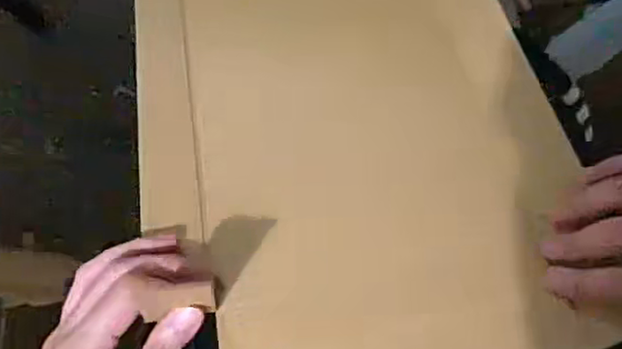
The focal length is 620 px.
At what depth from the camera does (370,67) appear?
0.49 m

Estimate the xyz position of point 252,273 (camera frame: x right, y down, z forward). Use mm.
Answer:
(-37, 64, 407)

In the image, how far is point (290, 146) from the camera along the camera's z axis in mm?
468

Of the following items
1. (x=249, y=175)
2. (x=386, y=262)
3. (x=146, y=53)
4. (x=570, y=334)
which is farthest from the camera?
(x=146, y=53)

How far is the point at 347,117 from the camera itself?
0.47m

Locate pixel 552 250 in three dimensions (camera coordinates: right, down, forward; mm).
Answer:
(144, 45, 359)

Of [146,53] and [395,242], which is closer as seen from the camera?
[395,242]

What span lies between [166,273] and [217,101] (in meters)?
0.16

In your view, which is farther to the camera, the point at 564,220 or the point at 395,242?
the point at 395,242

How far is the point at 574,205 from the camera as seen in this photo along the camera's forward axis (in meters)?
0.36

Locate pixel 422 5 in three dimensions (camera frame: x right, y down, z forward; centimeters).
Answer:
(9.2, -13.7, 49.6)

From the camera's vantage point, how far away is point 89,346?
13.74 inches

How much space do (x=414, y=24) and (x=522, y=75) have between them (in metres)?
0.11

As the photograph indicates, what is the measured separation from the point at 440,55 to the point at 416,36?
29 millimetres

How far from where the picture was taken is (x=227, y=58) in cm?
51.7

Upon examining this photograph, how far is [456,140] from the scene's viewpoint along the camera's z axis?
0.43 meters

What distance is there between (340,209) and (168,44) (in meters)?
0.21

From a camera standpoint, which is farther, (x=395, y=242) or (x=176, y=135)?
(x=176, y=135)

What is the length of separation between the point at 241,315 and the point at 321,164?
0.12 metres

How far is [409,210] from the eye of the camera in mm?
420

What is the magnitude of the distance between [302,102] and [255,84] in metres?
0.04

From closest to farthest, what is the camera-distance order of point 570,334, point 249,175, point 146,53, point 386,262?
point 570,334 → point 386,262 → point 249,175 → point 146,53

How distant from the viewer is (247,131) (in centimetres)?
47.8
